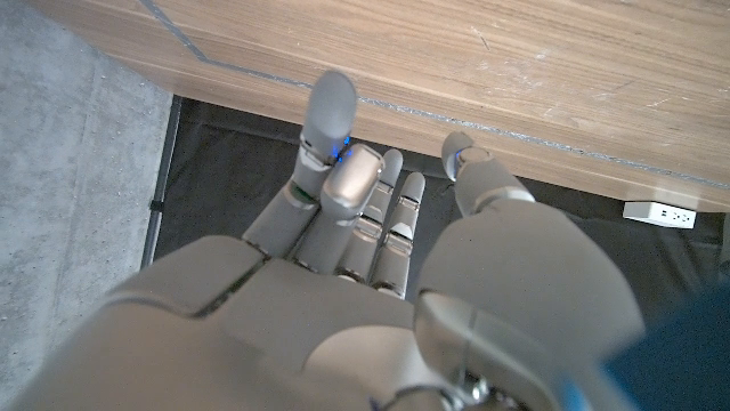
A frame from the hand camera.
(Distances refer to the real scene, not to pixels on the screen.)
The point at (670, 263) and the point at (194, 122) sit about 1418 mm from each other.
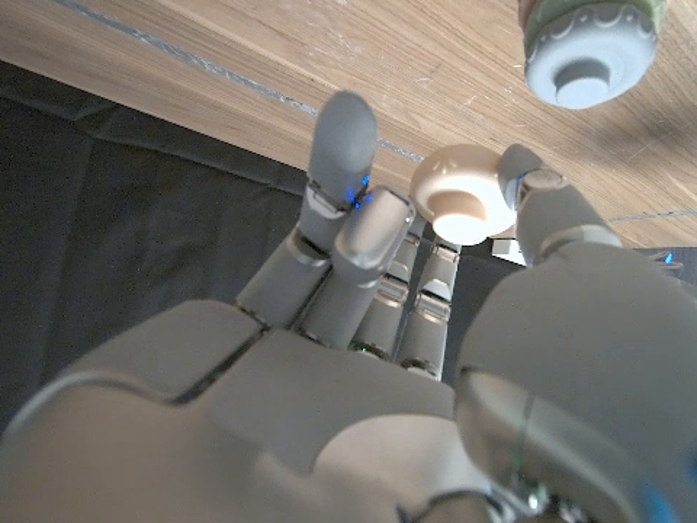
The point at (218, 102) and the point at (613, 214) sit about 684 mm from each other.
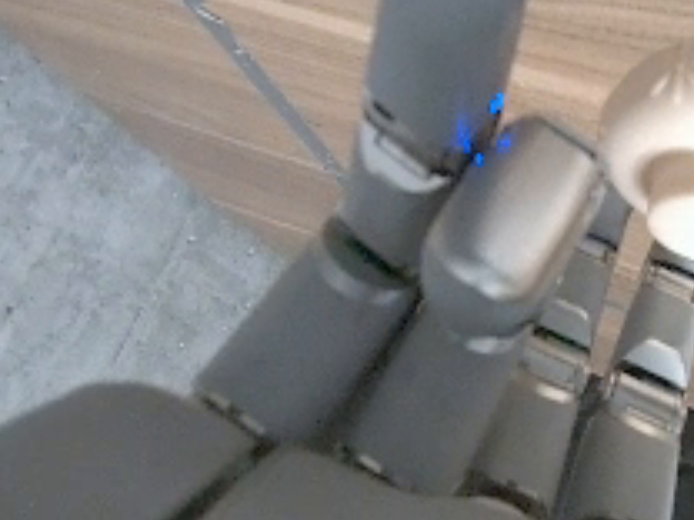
The point at (201, 55) and the point at (231, 271) sit about 417 mm from each other.
